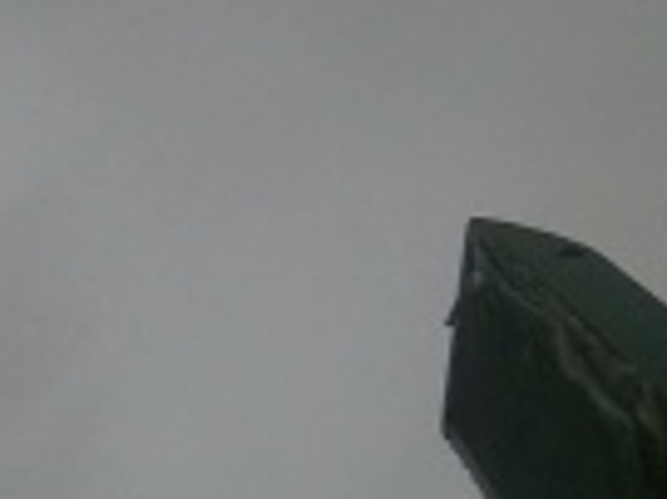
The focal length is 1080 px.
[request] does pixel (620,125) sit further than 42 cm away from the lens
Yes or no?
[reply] no
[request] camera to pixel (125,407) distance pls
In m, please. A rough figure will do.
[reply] The depth is 0.18 m.
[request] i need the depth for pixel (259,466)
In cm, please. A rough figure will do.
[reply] It's about 18 cm away.
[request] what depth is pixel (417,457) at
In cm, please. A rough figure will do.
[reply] The camera is 20 cm from pixel (417,457).
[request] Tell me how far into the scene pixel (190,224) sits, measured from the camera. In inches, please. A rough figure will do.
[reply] Looks like 8 in.
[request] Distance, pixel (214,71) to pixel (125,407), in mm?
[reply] I get 79 mm.
